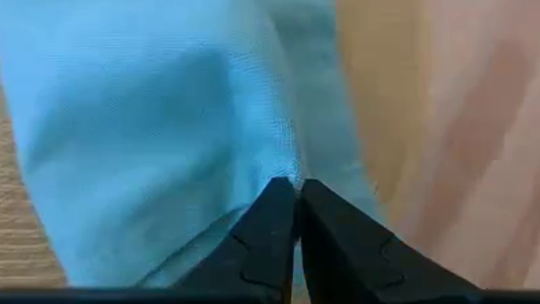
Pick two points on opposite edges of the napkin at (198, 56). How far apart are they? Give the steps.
Real size: about 14.0 cm
Edges: (5, 96), (334, 29)
Apparent size = sqrt((334 - 5)^2 + (96 - 29)^2) = 336 px
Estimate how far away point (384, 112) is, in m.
0.204
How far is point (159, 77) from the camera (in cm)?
14.5
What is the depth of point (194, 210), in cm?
14.7
